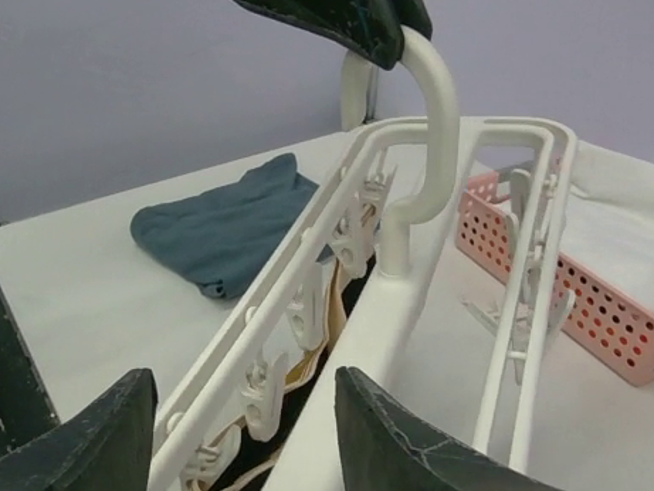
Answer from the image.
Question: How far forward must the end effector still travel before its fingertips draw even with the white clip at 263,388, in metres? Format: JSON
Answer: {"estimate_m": 0.068}

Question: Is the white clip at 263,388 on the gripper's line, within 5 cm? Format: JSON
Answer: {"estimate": false}

